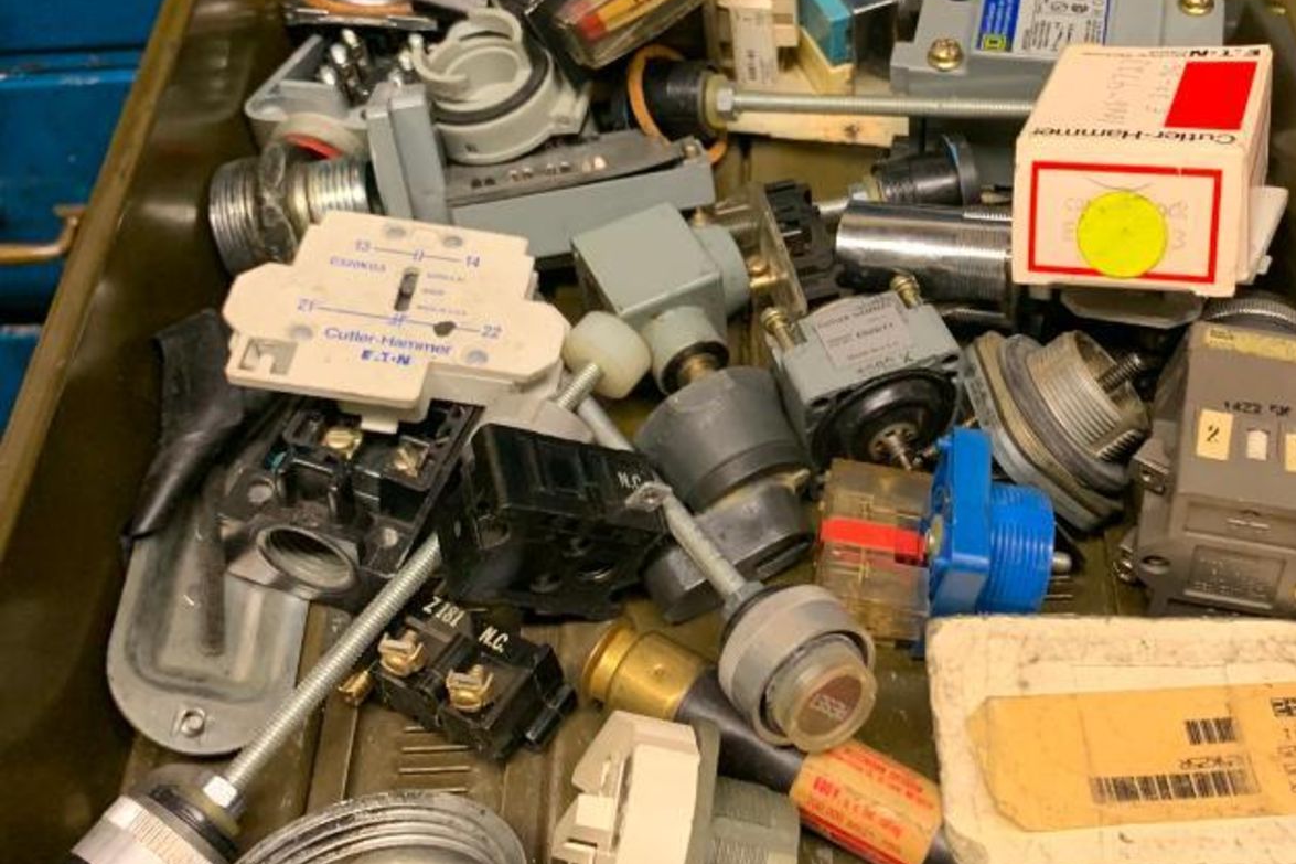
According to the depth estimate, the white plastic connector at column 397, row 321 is 585 millimeters from the camera.
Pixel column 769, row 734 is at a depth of 537 millimeters.
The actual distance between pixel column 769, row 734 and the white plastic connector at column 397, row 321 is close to 152 millimeters.
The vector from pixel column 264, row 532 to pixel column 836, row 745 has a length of 161 millimeters.
